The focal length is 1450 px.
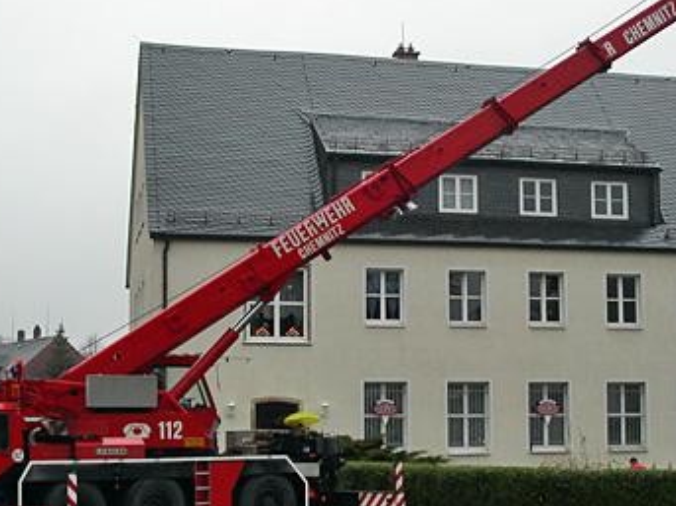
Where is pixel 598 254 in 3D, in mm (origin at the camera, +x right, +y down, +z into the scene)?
(7149, 47, 39506)

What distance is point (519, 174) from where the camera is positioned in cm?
3982

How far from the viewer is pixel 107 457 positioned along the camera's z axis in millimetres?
22254

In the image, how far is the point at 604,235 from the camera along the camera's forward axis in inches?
1576

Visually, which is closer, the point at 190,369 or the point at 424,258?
the point at 190,369

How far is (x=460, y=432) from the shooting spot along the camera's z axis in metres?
38.1

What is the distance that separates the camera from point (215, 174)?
38.6 metres

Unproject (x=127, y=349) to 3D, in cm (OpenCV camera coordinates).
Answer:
(-326, 150, 2270)

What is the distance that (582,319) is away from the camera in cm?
3910

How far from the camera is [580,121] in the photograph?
4337 centimetres

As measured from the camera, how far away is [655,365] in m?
39.5

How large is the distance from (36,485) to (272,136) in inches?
792

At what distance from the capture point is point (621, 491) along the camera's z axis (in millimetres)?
22401

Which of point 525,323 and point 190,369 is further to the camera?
point 525,323

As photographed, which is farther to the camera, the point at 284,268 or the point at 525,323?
the point at 525,323

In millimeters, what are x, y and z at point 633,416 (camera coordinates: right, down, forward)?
(8138, 4503, 39378)

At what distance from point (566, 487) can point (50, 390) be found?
26.8 feet

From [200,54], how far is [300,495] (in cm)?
2171

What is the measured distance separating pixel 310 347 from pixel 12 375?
14.3m

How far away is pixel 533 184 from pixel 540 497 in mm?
18114

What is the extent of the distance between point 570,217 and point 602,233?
0.99 meters
